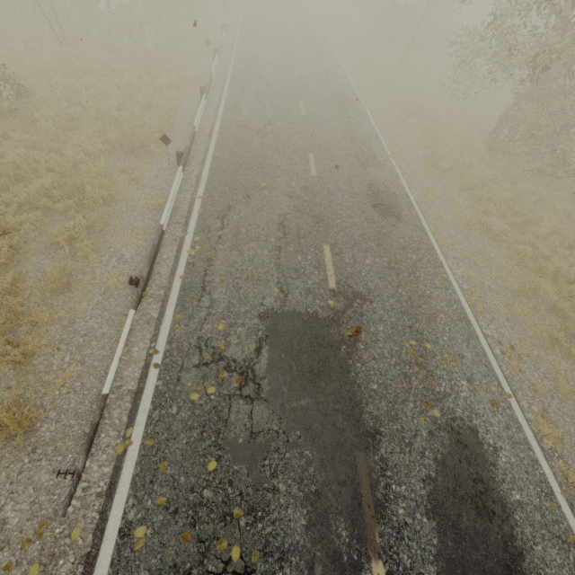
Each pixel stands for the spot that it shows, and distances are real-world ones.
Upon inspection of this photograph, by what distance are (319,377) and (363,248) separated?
13.5 ft

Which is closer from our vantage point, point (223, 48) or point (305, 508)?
point (305, 508)

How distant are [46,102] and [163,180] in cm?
592

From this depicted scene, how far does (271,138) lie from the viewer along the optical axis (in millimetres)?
11234

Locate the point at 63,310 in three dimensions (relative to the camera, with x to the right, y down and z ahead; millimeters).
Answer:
(-4562, 466, 5852)

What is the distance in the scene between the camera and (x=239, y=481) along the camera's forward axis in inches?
172

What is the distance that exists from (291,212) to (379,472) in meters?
6.67

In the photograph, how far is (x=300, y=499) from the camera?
433cm

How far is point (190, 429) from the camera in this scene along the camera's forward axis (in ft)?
15.5

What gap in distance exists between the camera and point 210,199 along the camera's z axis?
8.50 m

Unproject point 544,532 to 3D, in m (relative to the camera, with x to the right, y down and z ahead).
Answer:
(4.16, 3.96, 4.65)

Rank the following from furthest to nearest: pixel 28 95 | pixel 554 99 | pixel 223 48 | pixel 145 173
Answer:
pixel 223 48 → pixel 554 99 → pixel 28 95 → pixel 145 173

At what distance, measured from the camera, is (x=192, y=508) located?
4.11 meters

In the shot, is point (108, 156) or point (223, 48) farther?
point (223, 48)

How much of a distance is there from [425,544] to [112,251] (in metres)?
8.29

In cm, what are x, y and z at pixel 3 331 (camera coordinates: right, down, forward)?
(-532, 81, 538)

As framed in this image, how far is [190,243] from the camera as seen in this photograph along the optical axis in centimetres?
732

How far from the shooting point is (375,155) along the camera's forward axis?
11.9 m

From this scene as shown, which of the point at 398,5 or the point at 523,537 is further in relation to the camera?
the point at 398,5

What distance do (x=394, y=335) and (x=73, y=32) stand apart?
2094 centimetres

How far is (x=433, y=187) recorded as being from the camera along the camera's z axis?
11250mm

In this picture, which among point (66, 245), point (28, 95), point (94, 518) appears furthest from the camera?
point (28, 95)

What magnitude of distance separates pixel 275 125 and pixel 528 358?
463 inches
